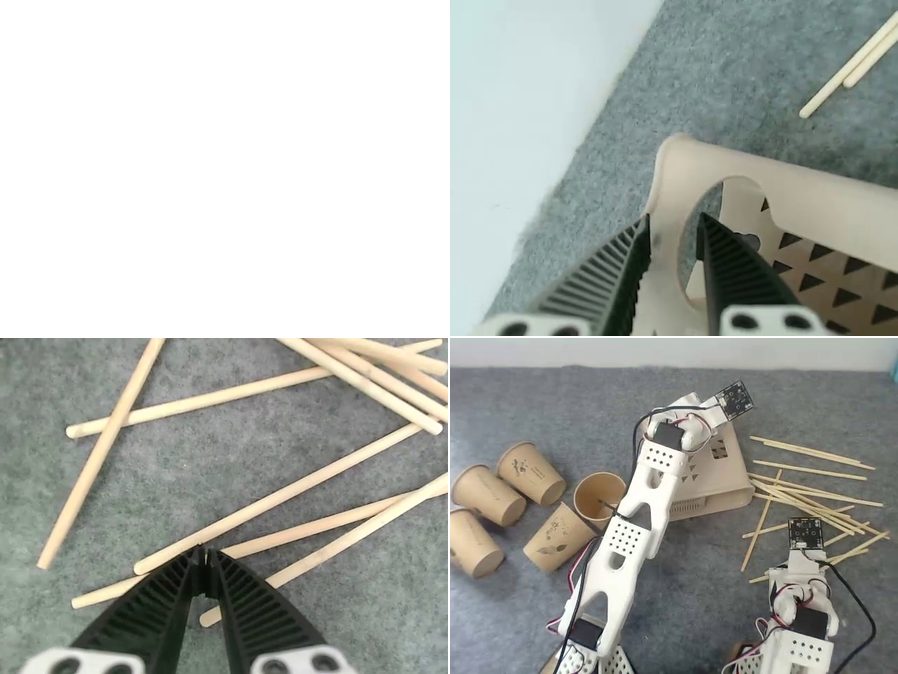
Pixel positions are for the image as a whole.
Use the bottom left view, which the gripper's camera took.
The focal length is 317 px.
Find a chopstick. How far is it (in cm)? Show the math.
Location: (294, 492)
Edges: (134, 570), (418, 426)
Span in the image = sqrt((418 - 134)^2 + (570 - 426)^2) = 318 px
True span ≈ 15.3 cm
Distance from the camera = focal length * true span / span in the image = 317 * 15.3 / 318 = 15.3 cm
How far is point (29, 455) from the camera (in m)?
0.139
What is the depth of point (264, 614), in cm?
9.2
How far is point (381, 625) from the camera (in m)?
0.148
